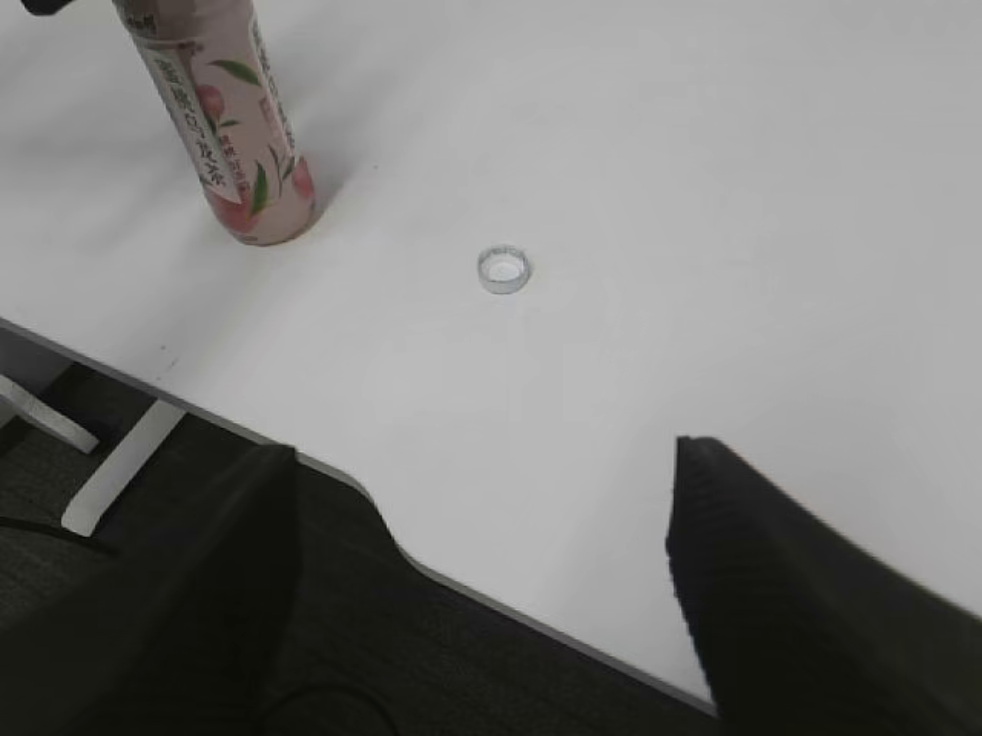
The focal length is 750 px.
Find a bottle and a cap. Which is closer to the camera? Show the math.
Bottle: pixel (230, 131), depth ≈ 38.9 cm
Cap: pixel (504, 270), depth ≈ 44.2 cm
Depths: 38.9 < 44.2
Closer: bottle
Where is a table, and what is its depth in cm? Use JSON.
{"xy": [737, 232], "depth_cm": 44.8}
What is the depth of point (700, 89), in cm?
52.6
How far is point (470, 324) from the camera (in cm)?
42.2
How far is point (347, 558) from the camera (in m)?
1.103
